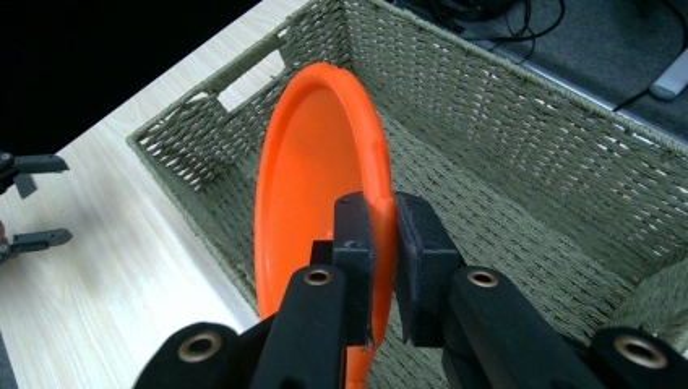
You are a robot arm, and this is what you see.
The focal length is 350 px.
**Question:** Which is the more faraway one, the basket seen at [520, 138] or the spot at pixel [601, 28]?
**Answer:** spot at pixel [601, 28]

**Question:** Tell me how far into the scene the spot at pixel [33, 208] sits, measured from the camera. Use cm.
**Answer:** 45.8

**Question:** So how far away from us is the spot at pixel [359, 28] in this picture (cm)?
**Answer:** 38.5

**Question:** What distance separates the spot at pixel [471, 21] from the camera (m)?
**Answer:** 1.532

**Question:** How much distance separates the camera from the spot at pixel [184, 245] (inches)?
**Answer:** 15.4

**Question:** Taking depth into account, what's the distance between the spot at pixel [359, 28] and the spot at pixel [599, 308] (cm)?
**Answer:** 35.1

